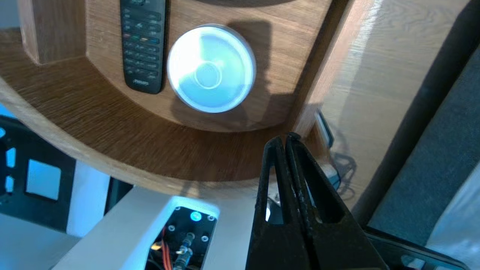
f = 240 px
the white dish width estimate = 8.1 centimeters.
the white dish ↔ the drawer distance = 12.5 centimeters.
